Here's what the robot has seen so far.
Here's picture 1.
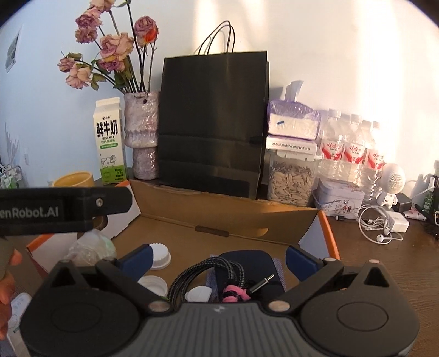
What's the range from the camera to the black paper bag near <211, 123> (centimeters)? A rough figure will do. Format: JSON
{"estimate_cm": 43}
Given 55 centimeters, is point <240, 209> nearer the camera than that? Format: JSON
{"estimate": true}
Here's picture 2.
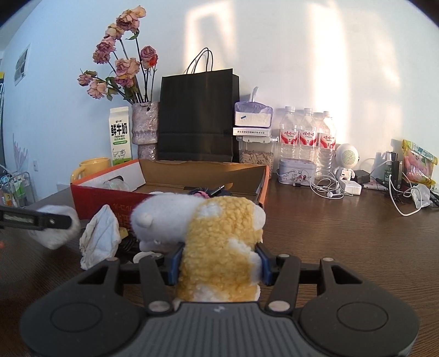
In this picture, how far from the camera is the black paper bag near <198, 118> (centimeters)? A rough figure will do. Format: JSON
{"estimate_cm": 59}
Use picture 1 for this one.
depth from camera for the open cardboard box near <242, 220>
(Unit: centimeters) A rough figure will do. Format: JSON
{"estimate_cm": 31}
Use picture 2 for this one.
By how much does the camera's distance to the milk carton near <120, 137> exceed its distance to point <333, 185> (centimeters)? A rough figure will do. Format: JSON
{"estimate_cm": 12}
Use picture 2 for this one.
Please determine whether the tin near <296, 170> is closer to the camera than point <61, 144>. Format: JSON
{"estimate": true}
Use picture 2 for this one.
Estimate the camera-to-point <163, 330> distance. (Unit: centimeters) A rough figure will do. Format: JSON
{"estimate_cm": 4}
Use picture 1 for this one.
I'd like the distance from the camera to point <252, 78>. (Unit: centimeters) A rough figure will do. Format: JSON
{"estimate_cm": 36}
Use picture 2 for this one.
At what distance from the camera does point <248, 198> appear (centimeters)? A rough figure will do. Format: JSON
{"estimate_cm": 44}
